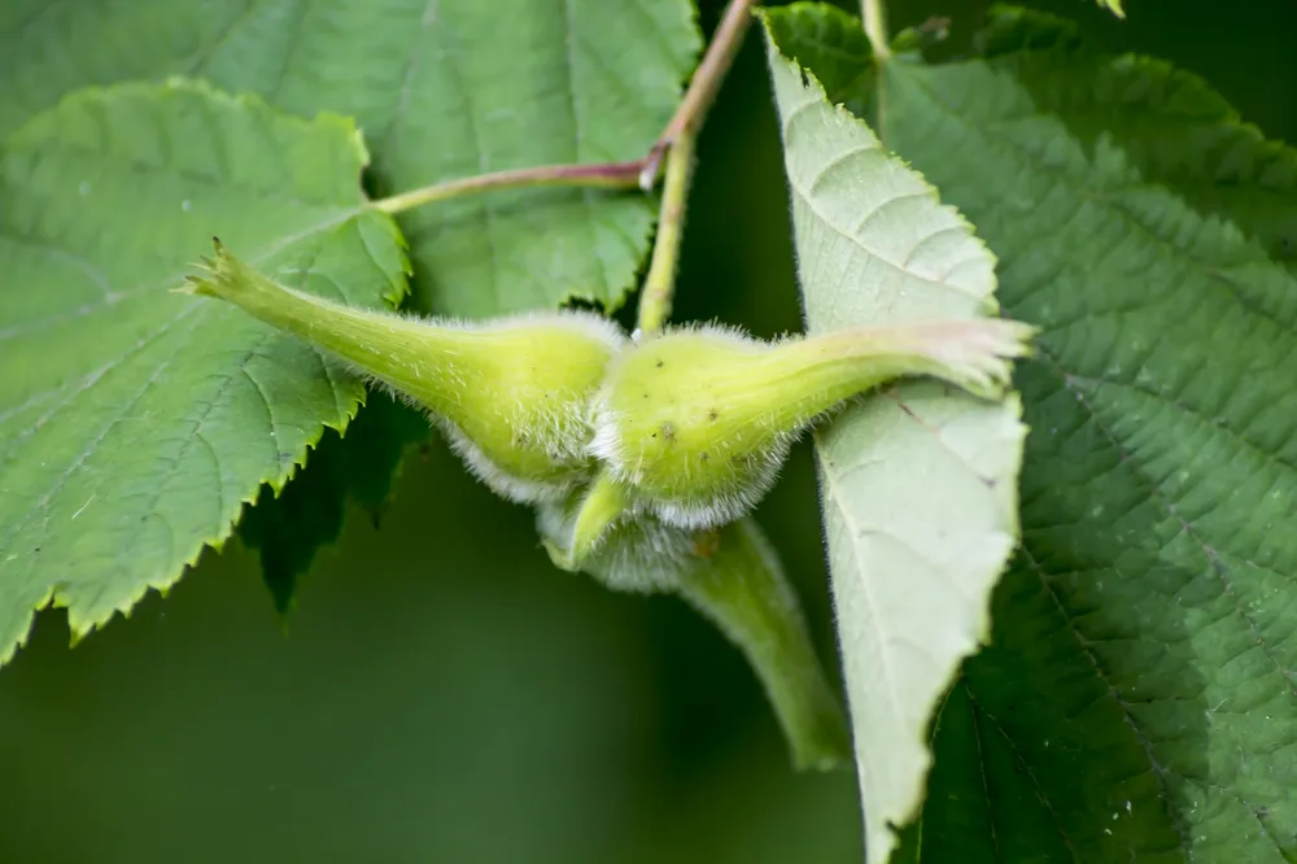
[request] The underside of leaf @ (895, 441) is how far from the camera? Tell me briefly.
[reply] Depth: 163 mm.
[request] Between the fuzzy green nut casing @ (458, 375) and the plant stem @ (518, 182), which is nearer the lens? Answer in a sentence.
[reply] I'd say the fuzzy green nut casing.
[request] Which one's further back, point (852, 509) or point (520, 275)? Answer in a sentence.
[reply] It's point (520, 275).
[request] What depth does the camera see the green hazelnut @ (763, 401) at? Tell me briefly.
[reply] Approximately 169 mm.
[request] Depth estimate for point (1199, 109), please. Tell me briefly.
[reply] 203 mm or so.
[request] If I'm looking through this camera, how far away is point (611, 492)? Answer in a sentence.
[reply] The camera is 179 mm from point (611, 492).
